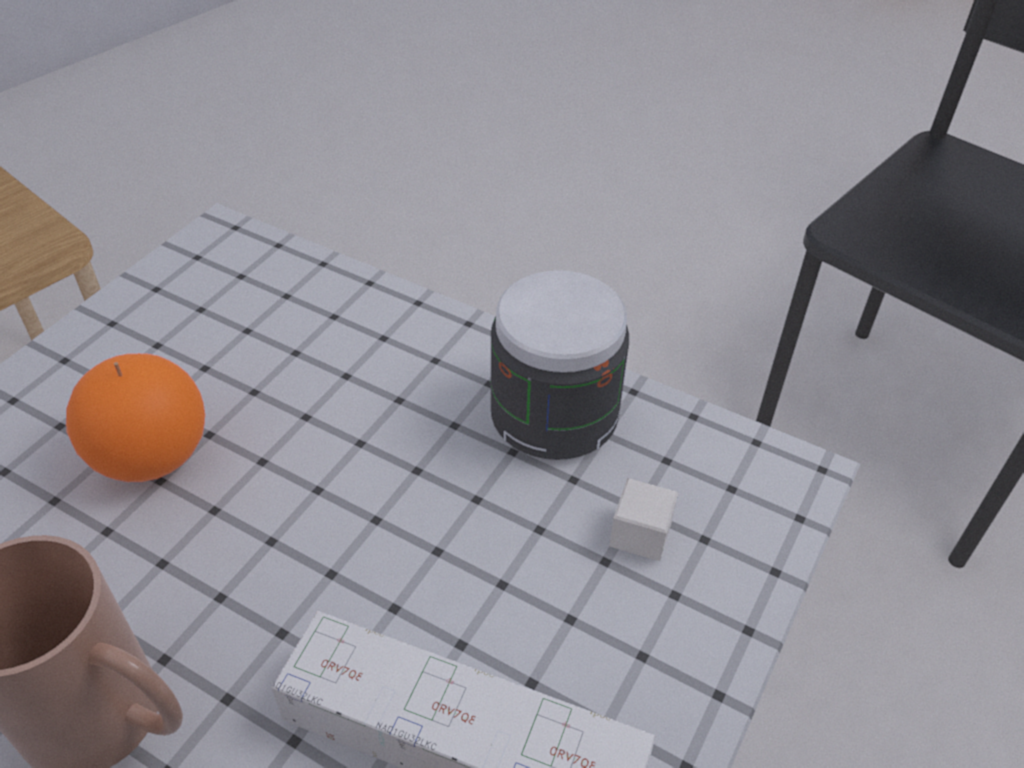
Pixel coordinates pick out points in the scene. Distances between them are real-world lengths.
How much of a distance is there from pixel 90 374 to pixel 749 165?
2025 millimetres

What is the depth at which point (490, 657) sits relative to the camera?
552 mm

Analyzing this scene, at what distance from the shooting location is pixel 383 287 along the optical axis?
0.772 metres

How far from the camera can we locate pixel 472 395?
0.693 metres

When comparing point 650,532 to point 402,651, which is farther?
point 650,532

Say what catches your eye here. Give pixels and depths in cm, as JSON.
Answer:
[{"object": "mug", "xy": [75, 678], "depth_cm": 44.7}, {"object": "box", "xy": [438, 708], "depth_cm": 49.0}]

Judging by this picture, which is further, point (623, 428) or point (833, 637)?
point (833, 637)

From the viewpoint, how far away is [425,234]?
216.1 centimetres

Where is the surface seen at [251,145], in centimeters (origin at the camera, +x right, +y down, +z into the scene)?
(-64.2, -58.8, 239.6)

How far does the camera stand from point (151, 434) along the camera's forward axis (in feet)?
1.932

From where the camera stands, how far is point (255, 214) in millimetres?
2202

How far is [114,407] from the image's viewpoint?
0.583 metres

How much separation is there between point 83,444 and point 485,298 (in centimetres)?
145.6

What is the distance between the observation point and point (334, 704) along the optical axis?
1.610 feet

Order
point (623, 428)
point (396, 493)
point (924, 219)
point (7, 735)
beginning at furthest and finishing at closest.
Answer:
point (924, 219) → point (623, 428) → point (396, 493) → point (7, 735)

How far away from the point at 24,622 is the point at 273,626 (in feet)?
0.427

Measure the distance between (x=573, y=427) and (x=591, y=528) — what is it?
6.5cm

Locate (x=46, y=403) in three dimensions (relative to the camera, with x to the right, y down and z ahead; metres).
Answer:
(-0.326, 0.014, 0.681)
